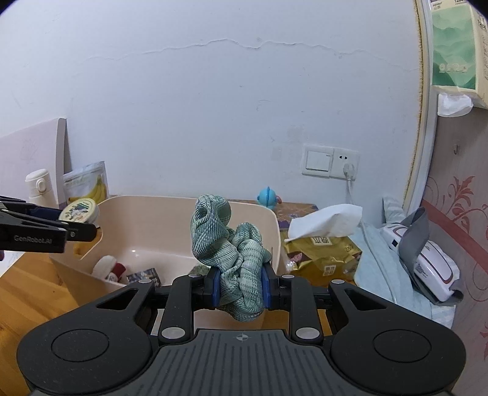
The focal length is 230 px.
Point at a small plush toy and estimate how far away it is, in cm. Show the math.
Position in the image: (268, 198)
Edge pixels: (261, 191), (275, 206)
Size in pixels = sqrt((275 - 261)^2 + (206 - 191)^2) = 21 px
Physical size: about 5.4 cm
Distance = focal length * physical size / size in pixels = 230 * 5.4 / 21 = 59.1 cm
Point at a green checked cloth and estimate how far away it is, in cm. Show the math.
Position in the image: (238, 253)
Edge pixels: (204, 195), (260, 313)
Size in pixels = sqrt((260 - 204)^2 + (313 - 195)^2) = 131 px
Physical size: about 7.4 cm
Distance = focal length * physical size / size in pixels = 230 * 7.4 / 131 = 13.0 cm
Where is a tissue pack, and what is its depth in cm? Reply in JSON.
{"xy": [319, 259], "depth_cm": 32.3}
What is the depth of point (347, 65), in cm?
48.6
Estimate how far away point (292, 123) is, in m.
0.576
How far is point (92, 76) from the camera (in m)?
0.505
